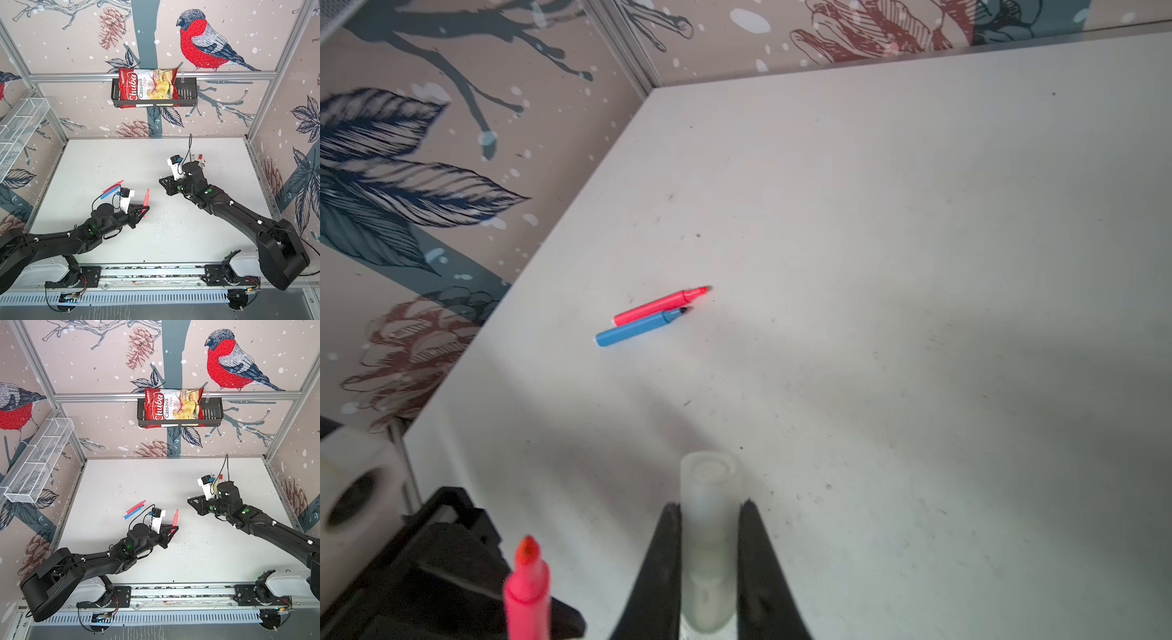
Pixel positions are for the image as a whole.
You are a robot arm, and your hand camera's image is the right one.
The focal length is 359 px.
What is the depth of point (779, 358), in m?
0.308
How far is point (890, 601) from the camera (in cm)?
20.7
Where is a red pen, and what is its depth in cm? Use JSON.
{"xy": [663, 305], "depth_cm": 38.9}
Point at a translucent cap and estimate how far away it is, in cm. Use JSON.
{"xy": [707, 481], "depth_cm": 8.6}
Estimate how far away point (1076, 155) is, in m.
0.265
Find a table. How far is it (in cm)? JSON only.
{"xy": [919, 278], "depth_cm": 28.1}
